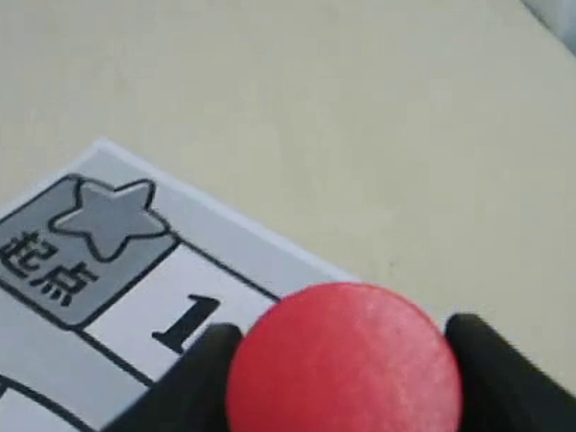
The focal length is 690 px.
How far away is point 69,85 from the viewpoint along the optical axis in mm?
297

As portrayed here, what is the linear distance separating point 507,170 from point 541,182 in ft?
0.047

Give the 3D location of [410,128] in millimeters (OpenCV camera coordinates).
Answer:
(54, -38, 303)

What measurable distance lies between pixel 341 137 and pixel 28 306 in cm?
14.0

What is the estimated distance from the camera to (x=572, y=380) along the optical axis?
21.9 centimetres

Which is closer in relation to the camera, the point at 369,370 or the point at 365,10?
the point at 369,370

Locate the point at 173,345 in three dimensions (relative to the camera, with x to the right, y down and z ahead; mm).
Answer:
(-35, 39, 213)

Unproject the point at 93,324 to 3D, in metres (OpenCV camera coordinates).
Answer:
(-0.059, 0.033, 0.216)

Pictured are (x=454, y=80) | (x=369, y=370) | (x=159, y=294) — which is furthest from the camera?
(x=454, y=80)

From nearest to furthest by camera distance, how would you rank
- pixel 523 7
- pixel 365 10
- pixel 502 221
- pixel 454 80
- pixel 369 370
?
pixel 369 370 < pixel 502 221 < pixel 454 80 < pixel 365 10 < pixel 523 7

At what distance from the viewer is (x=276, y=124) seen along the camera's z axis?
0.294 m

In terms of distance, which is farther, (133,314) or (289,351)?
(133,314)

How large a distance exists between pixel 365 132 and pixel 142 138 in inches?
3.66

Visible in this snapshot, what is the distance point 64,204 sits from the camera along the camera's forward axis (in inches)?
9.80

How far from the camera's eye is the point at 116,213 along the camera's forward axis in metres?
0.249

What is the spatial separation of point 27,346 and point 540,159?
21.6cm

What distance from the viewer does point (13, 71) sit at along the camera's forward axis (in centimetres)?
29.9

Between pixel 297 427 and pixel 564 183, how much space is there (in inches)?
8.99

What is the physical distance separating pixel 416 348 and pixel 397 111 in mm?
221

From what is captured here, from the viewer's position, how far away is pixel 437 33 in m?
0.364

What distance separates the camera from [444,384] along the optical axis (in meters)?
0.098

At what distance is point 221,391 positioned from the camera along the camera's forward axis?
9.7 centimetres

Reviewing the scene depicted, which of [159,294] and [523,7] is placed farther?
[523,7]
